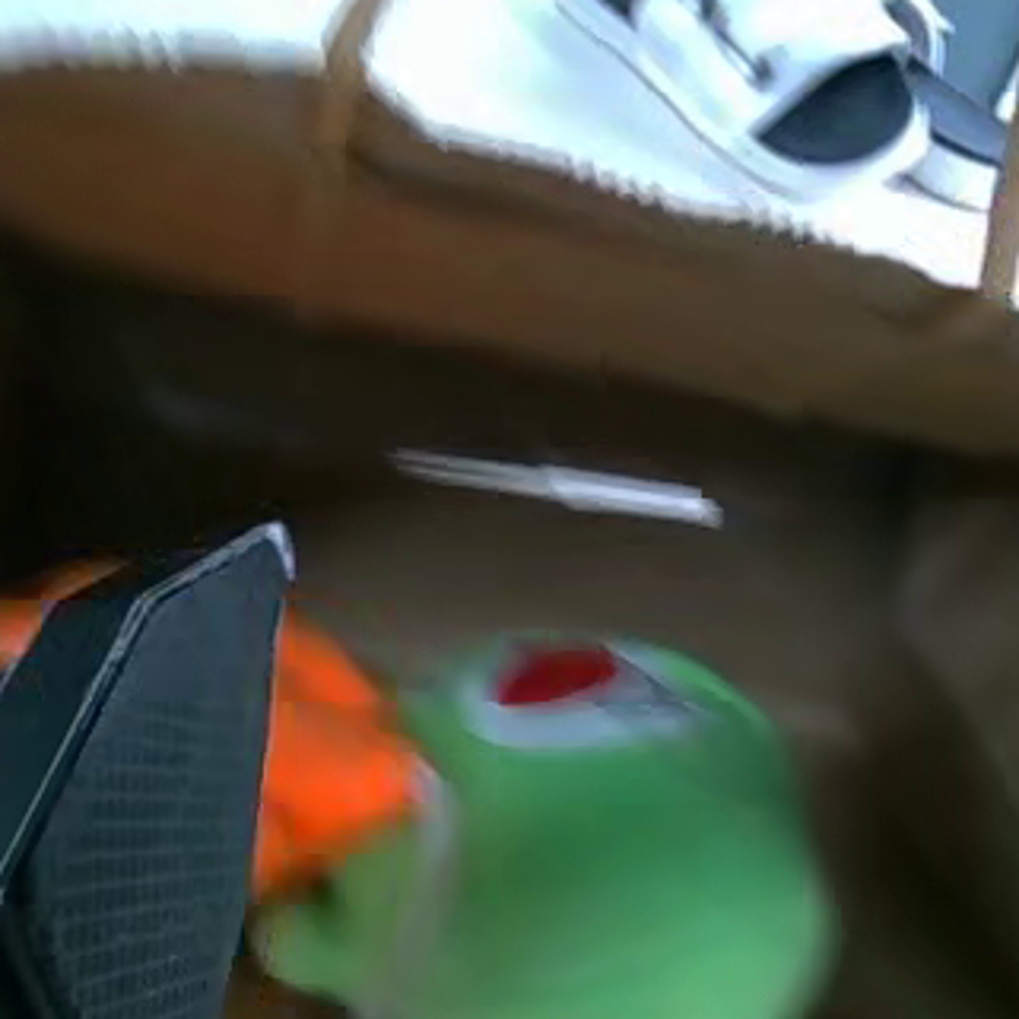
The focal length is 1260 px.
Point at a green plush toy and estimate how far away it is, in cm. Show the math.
Position in the image: (560, 909)
Endpoints: (425, 786), (810, 1003)
Size in pixels = √((810 - 425)² + (1003 - 786)²) = 442 px
True size ≈ 6.6 cm
Depth = focal length · true size / size in pixels = 1260 · 6.6 / 442 = 18.8 cm
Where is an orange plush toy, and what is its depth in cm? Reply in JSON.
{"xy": [341, 772], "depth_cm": 18.8}
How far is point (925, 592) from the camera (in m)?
0.274
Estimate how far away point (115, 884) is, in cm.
7.0
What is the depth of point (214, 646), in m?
0.090
